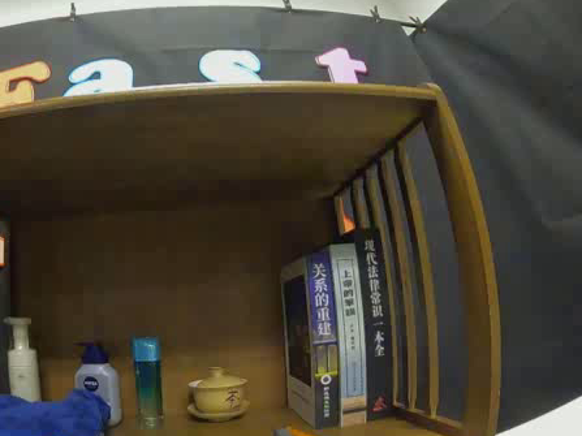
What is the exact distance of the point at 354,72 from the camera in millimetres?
1327

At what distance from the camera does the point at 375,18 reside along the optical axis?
1467mm

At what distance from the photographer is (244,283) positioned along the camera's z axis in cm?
68.3

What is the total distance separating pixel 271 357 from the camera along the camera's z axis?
2.152 ft

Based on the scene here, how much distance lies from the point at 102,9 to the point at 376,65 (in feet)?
3.41

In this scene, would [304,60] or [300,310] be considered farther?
[304,60]

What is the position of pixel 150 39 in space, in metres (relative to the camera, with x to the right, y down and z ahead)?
(-0.409, -0.687, 1.236)

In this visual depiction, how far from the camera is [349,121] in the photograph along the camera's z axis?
18.10 inches

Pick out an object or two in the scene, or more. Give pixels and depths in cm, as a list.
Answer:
- black-spined book (378,311): 52.7 cm

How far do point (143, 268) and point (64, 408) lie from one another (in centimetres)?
30.9

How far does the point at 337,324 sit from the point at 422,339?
10.9cm

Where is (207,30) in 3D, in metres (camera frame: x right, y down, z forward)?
(-0.227, -0.724, 1.283)

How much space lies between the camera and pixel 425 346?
0.47m

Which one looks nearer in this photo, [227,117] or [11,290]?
[227,117]

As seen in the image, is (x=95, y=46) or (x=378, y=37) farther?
(x=378, y=37)

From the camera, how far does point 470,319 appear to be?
1.239 ft

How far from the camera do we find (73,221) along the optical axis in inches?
25.38

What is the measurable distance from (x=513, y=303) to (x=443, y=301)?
243 mm
